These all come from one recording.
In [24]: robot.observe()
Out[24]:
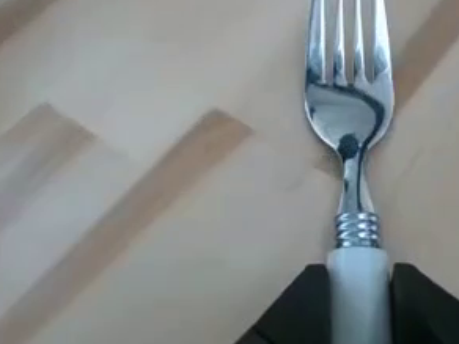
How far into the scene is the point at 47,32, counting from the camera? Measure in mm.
128 mm.
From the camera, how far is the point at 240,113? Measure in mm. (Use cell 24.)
109 mm.
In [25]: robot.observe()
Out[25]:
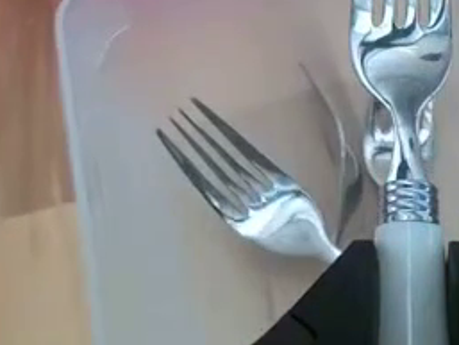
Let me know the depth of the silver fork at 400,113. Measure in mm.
99 mm.
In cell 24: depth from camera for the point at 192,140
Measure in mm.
107 mm.
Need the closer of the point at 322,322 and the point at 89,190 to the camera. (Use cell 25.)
The point at 322,322.
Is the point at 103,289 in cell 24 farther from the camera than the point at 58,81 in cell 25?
No.
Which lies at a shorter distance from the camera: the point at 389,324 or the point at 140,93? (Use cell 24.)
The point at 389,324.
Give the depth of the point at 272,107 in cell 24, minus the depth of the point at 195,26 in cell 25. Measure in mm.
-129 mm.
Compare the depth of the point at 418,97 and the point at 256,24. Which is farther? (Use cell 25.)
The point at 256,24.
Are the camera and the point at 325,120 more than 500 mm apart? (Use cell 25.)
No.
